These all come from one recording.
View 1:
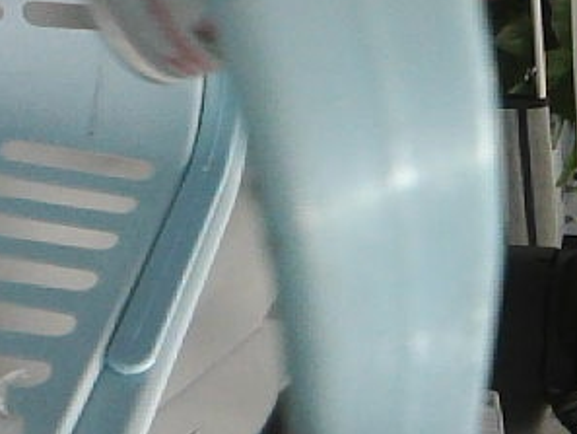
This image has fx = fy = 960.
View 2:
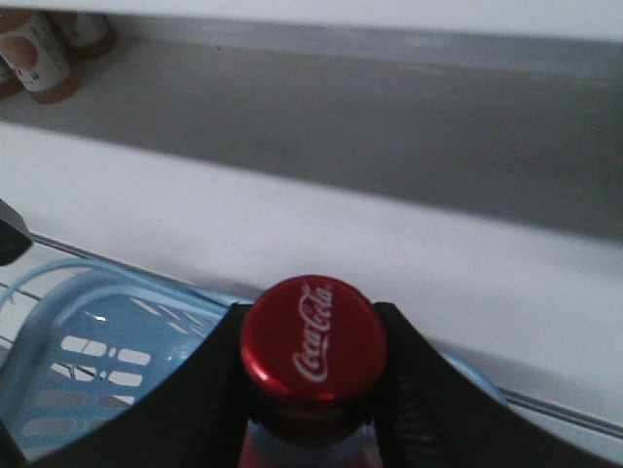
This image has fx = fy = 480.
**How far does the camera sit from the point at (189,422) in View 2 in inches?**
The depth is 2.6 inches.

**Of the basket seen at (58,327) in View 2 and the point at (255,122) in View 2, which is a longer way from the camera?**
Looks like the point at (255,122) in View 2.

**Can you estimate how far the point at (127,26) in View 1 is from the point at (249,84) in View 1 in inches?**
About 6.0 inches.

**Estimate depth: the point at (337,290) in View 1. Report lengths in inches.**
It's roughly 2.6 inches from the lens.

